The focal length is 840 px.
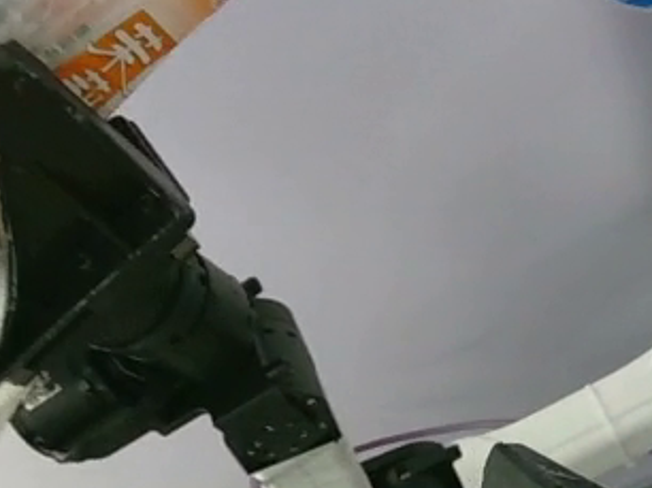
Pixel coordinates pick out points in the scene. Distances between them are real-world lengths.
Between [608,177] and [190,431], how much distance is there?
1.637 feet

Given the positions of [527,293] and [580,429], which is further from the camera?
[527,293]

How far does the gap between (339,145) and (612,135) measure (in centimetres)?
27.1

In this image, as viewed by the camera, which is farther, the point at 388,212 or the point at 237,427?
the point at 388,212

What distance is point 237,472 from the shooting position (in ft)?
2.89

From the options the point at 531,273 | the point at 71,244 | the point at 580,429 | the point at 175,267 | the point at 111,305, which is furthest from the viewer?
the point at 531,273

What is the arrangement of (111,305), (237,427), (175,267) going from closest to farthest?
1. (111,305)
2. (175,267)
3. (237,427)

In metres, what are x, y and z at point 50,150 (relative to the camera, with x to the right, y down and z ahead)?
(-0.083, -0.028, 0.251)

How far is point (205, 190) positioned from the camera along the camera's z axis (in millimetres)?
835

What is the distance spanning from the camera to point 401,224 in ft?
2.84

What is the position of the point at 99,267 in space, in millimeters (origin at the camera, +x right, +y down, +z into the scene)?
(-77, 8, 282)

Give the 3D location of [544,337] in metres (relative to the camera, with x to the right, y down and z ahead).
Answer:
(0.229, 0.100, 0.904)

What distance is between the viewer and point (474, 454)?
60.4 cm

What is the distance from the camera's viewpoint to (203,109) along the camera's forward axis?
0.82 meters

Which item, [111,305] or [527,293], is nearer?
[111,305]

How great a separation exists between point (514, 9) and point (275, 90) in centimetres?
23.8

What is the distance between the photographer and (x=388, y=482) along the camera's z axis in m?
0.59

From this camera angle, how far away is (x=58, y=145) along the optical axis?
251mm

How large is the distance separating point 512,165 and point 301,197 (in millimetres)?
212

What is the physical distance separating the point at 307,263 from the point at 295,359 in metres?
0.43

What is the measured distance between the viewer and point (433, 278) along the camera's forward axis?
87.8 cm

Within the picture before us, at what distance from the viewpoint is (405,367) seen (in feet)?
2.92

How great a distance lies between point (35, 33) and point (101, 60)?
0.02 m
